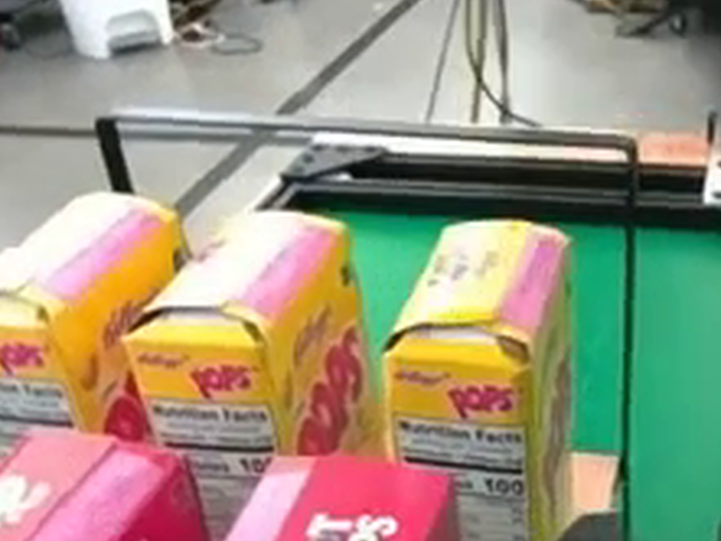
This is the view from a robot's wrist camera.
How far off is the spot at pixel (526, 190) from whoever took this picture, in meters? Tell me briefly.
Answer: 0.73 m or so.
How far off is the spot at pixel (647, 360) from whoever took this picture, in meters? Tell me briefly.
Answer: 0.55 m or so.
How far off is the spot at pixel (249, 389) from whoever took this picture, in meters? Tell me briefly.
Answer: 0.30 m or so.
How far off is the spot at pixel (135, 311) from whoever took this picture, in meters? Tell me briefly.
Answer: 0.35 m or so.
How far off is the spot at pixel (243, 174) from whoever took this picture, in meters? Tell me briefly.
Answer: 3.21 m or so.
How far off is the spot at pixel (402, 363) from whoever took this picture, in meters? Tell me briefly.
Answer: 0.28 m or so.
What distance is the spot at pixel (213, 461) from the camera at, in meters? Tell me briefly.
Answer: Somewhere near 0.31 m.
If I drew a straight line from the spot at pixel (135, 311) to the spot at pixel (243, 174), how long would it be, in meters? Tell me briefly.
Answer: roughly 2.88 m
